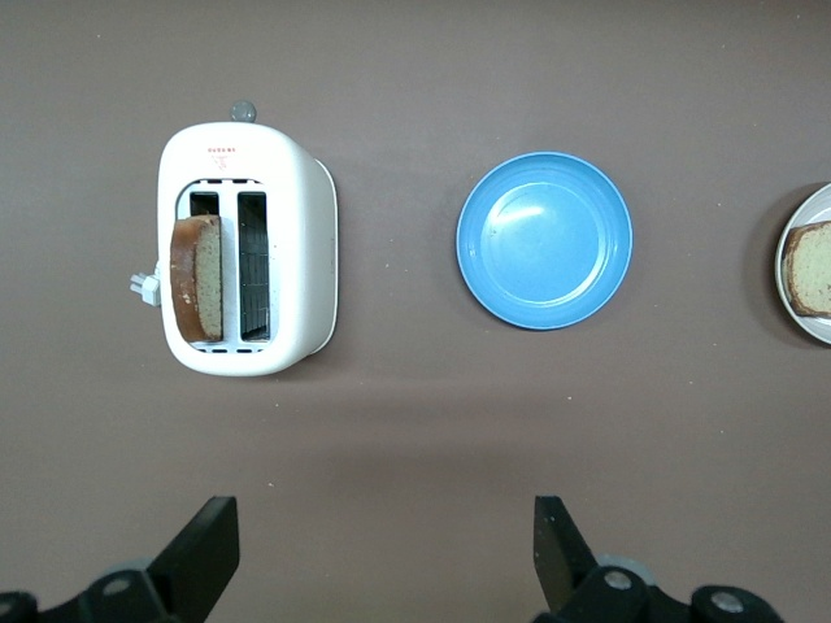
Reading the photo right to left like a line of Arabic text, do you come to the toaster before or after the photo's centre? after
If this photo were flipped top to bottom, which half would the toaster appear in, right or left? left
